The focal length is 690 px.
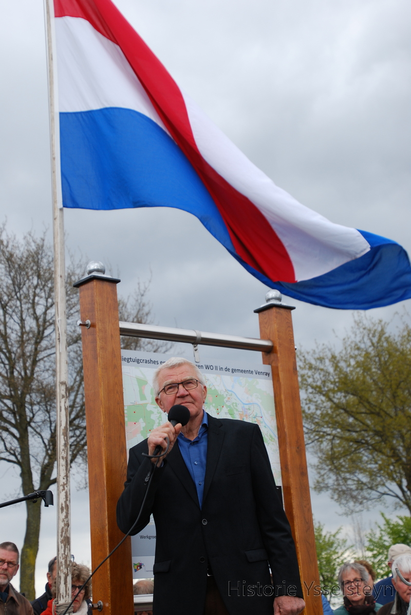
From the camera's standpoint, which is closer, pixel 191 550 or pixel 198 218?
pixel 191 550

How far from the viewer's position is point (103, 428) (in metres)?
4.02

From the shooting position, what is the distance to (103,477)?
155 inches

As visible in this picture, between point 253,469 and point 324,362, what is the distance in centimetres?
2321

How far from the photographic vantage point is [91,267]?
172 inches

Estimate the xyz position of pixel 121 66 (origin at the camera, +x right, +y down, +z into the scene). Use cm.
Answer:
(-66, -189, 539)

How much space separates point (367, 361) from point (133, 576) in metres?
23.1

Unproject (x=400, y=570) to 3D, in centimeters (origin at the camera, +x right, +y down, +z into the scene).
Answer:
(140, 189, 493)

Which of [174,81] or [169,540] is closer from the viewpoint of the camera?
[169,540]

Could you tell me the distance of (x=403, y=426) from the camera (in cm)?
2409

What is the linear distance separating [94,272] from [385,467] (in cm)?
2141

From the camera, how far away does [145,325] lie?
4.59 m

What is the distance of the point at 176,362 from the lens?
4.17m

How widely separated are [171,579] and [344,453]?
22.2 m

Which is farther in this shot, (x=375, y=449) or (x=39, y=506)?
(x=375, y=449)

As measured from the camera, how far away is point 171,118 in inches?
210

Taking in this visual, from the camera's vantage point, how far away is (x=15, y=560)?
6098 millimetres

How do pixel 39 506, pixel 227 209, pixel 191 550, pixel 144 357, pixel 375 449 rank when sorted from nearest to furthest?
pixel 191 550
pixel 144 357
pixel 227 209
pixel 39 506
pixel 375 449

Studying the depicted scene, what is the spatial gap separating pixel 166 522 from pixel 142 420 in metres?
0.79

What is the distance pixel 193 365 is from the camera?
4.20 metres

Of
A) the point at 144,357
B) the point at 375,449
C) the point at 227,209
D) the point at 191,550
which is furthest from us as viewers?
the point at 375,449

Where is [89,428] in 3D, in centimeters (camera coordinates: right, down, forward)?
(-70, 73, 414)

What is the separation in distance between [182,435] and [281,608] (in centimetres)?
107
